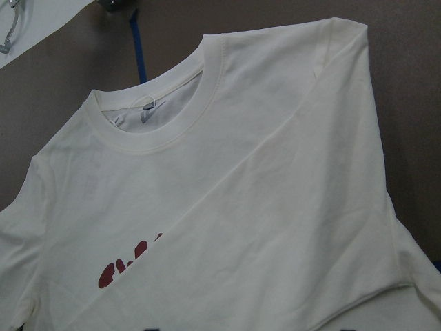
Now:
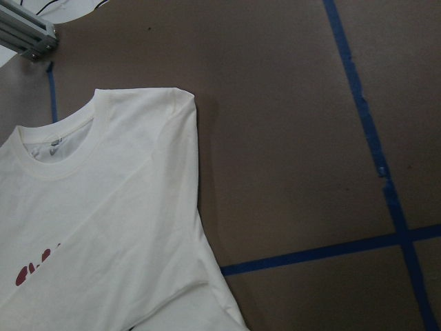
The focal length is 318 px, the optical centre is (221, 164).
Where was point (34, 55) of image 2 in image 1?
[112, 2]
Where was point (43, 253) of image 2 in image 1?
[137, 246]
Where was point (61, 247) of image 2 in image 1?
[163, 238]
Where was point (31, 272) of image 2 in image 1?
[120, 271]
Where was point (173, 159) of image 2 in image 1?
[335, 115]
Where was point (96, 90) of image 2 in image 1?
[205, 36]
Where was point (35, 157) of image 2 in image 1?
[119, 127]
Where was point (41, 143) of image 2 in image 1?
[128, 108]
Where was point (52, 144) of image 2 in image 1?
[144, 108]
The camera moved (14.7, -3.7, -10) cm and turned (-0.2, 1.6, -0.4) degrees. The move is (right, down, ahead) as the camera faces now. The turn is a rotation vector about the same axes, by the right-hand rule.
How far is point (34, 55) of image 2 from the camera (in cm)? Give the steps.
Match in image 1: (112, 2)
Lens distortion: small
Without the rotation = (112, 2) rotated by (0.2, -1.6, 0.4) degrees = (103, -2)
Shift in x = 103 − 34 = 69 px
Pixels from centre = 103 − 221 = -118 px
Depth = (focal length × move right − pixels from centre × move ahead) / shift = (318 × 14.7 − (-118) × (-10)) / 69 = (4674.6 − 1180) / 69 = 3494.6 / 69 = 50.6 cm
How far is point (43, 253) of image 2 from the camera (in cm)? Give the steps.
Match in image 1: (137, 246)
Lens distortion: small
Without the rotation = (137, 246) rotated by (0.2, -1.6, 0.4) degrees = (127, 245)
Shift in x = 127 − 43 = 84 px
Pixels from centre = 127 − 221 = -94 px
Depth = (focal length × move right − pixels from centre × move ahead) / shift = (318 × 14.7 − (-94) × (-10)) / 84 = (4674.6 − 940) / 84 = 3734.6 / 84 = 44.5 cm
